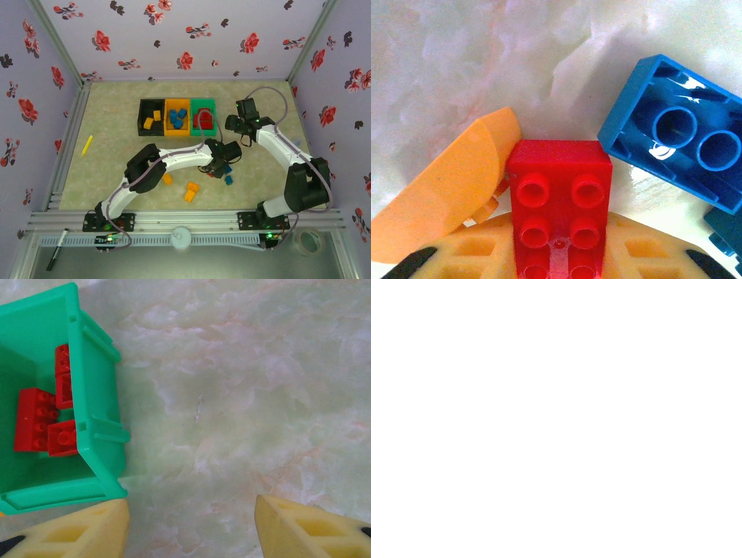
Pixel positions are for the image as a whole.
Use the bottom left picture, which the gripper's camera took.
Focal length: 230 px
jaw tips to the green bin at (98, 395) forward along the gripper's axis	12 cm.
lateral and vertical gripper move to the green bin at (98, 395)	Left by 8 cm, then up by 1 cm.
